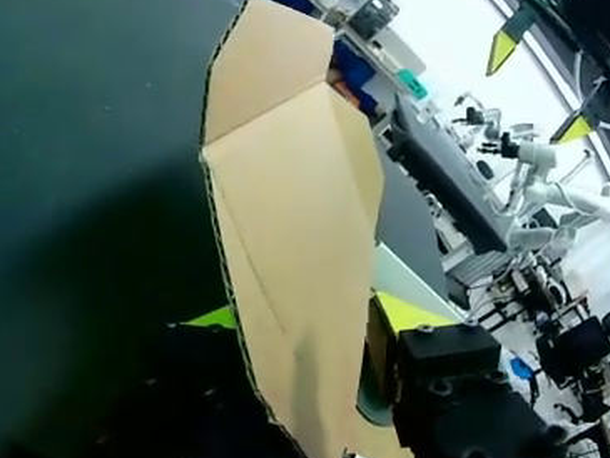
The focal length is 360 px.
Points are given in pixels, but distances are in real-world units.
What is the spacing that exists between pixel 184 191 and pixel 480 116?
6.996 feet

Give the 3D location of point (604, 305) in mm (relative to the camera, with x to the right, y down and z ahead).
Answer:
(4879, 1558, 4233)

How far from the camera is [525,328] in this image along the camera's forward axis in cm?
426.2

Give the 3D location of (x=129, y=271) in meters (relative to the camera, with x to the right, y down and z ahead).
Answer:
(-0.087, 0.024, 0.161)

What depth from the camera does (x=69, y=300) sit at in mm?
128

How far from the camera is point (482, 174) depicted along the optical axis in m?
3.797

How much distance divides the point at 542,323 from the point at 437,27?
189.55 inches

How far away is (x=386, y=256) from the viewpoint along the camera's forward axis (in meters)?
0.297

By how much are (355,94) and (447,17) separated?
1656 mm

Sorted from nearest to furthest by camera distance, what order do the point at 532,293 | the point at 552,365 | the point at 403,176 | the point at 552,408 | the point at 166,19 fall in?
1. the point at 166,19
2. the point at 403,176
3. the point at 532,293
4. the point at 552,365
5. the point at 552,408

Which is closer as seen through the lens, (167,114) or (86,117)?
(86,117)

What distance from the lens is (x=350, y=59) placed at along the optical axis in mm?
3945

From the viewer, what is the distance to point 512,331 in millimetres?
3638

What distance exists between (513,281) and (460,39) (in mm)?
3228

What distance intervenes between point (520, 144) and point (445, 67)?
335.2cm

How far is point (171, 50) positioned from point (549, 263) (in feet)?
19.774

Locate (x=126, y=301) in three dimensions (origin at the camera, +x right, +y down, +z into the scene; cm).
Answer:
(-8.4, 3.7, 15.0)

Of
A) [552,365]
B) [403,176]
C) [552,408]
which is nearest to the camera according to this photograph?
[403,176]

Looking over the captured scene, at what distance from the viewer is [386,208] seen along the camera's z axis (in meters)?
0.493

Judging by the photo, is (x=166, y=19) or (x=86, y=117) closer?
(x=86, y=117)

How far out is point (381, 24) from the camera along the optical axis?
3635mm

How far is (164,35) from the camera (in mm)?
325

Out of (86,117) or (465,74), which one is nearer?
(86,117)
